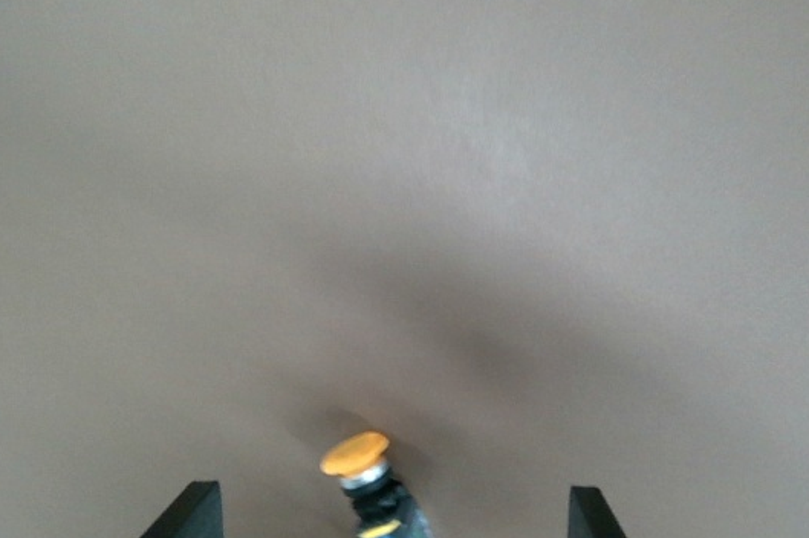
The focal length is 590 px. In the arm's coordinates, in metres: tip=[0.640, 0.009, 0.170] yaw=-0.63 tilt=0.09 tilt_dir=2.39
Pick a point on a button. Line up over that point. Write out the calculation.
Button: at (376, 503)
Where the gripper would land: (445, 360)
Error right in the picture ≈ -0.036 m
Error up in the picture ≈ -0.075 m
Picture right, in the arm's axes = (cos(yaw), sin(yaw)) = (cos(-0.63), sin(-0.63)) = (0.808, -0.589)
Picture up, in the arm's axes = (-sin(yaw), cos(yaw)) = (0.589, 0.808)
Move = error right × picture right + error up × picture up = -0.036 × (0.808, -0.589) + (-0.075) × (0.589, 0.808) = (-0.073, -0.039) m
Target = tip + move = (0.640, 0.009) + (-0.073, -0.039) = (0.567, -0.030) m
Distance to move = √((-0.073)² + (-0.039)²) = 0.083 m
Lined up before the move (within 0.02 m)? 0.083 ≥ 0.02, so no
